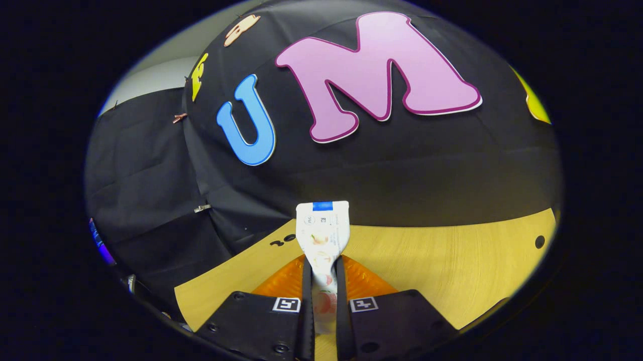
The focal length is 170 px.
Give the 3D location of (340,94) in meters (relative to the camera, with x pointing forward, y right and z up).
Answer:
(0.269, 0.037, 0.201)

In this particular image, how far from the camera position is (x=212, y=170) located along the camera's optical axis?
79.1cm

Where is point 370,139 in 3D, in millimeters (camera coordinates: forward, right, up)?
(298, 96, 103)

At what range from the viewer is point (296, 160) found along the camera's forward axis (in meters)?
0.439

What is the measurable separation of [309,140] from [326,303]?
362 mm

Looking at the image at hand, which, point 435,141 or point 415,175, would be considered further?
point 415,175

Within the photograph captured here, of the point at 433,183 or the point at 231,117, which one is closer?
the point at 433,183

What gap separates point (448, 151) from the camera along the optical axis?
0.730ft

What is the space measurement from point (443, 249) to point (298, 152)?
1.488 ft

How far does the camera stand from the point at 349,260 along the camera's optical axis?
0.122m

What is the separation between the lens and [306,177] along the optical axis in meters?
0.464

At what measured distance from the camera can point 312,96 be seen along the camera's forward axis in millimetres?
299

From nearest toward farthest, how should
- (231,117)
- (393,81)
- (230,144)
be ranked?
(393,81), (231,117), (230,144)

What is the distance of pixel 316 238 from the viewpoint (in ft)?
0.402

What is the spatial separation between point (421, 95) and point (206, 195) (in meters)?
1.108

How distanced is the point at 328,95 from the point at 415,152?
21.2cm

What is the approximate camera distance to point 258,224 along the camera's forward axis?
31.26 inches

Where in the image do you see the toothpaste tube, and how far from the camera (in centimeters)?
(322, 240), 12.2 centimeters
